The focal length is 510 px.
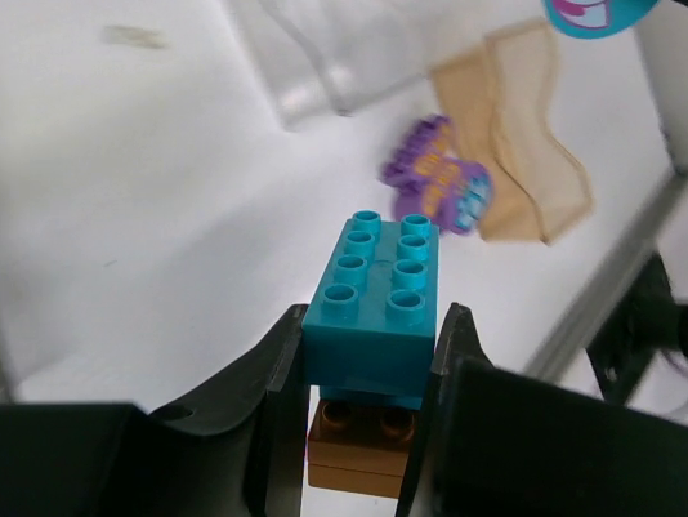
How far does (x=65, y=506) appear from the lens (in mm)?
34

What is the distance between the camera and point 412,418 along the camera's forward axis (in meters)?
0.131

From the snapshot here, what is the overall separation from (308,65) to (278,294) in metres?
0.153

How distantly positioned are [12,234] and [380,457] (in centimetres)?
21.5

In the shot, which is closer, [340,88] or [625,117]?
[340,88]

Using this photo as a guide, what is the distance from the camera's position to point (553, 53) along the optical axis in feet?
1.306

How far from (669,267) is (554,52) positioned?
0.389 m

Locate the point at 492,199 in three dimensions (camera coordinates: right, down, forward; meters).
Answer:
(0.123, -0.049, 0.414)

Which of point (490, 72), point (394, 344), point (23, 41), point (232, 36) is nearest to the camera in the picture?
point (394, 344)

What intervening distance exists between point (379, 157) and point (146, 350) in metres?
0.206

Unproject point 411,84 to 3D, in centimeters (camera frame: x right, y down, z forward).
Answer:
(5.3, -13.5, 39.2)

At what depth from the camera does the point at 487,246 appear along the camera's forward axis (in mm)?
444

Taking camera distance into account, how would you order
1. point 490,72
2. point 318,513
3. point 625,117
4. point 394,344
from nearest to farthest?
1. point 394,344
2. point 318,513
3. point 490,72
4. point 625,117

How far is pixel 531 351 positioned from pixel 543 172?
170 mm

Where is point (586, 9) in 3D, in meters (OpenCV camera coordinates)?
(0.080, -0.082, 0.165)

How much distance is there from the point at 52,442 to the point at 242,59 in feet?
1.018

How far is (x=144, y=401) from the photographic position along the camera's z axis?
0.916 ft

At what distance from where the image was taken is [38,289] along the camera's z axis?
251mm

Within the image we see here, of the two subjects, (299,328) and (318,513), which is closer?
(299,328)

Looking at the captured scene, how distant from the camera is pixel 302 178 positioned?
0.336 m

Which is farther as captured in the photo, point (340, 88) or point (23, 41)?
point (340, 88)

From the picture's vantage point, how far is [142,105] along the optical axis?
0.916 feet

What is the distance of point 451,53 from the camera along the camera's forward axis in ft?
1.370
